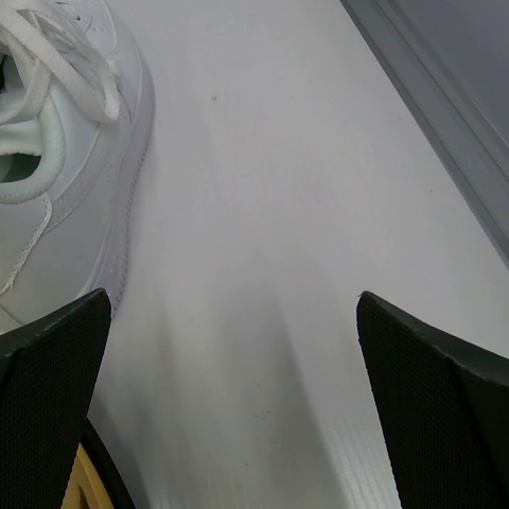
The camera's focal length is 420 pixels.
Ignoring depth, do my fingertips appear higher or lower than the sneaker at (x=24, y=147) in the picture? lower
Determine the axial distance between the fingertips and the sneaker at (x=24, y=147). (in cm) approx. 7.6 centimetres
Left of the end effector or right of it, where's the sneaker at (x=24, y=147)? left
